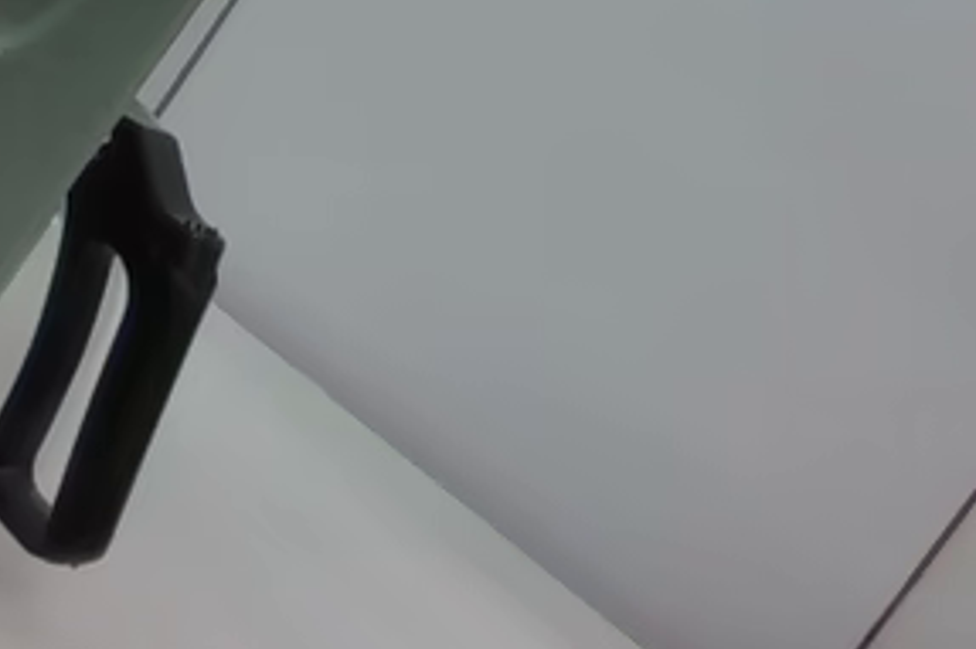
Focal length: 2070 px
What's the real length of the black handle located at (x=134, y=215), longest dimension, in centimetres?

10.5 cm.

